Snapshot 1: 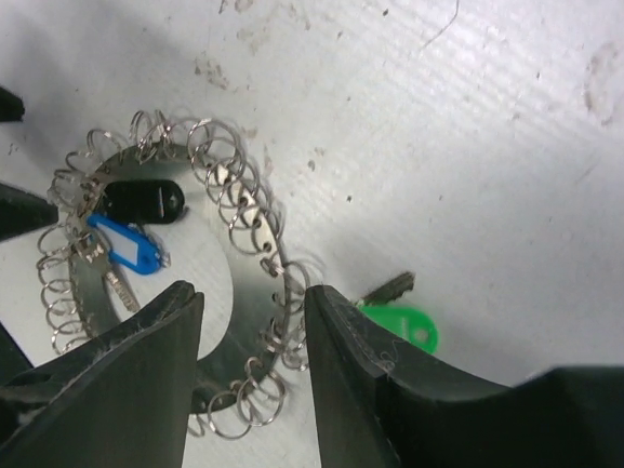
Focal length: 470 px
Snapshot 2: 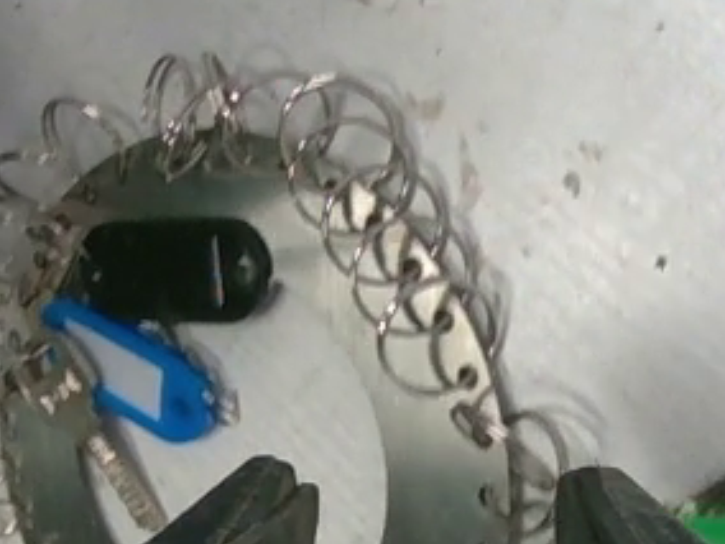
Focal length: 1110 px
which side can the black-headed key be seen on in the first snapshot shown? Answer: left
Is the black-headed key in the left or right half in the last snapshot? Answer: left
